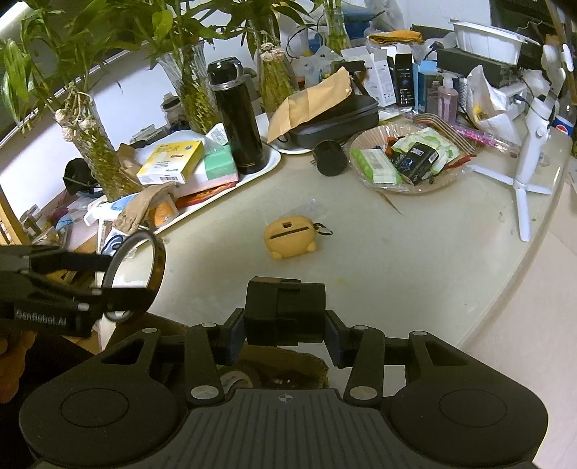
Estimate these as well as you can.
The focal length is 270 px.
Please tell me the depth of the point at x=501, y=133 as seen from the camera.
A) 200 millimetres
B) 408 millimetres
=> B) 408 millimetres
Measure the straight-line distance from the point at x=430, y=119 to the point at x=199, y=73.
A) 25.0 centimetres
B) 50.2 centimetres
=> B) 50.2 centimetres
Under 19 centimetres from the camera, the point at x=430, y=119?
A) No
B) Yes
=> A) No
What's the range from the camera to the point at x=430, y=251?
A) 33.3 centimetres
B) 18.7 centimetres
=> A) 33.3 centimetres
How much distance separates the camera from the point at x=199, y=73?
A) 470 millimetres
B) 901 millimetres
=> A) 470 millimetres
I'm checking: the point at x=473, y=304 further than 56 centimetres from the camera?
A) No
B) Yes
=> A) No
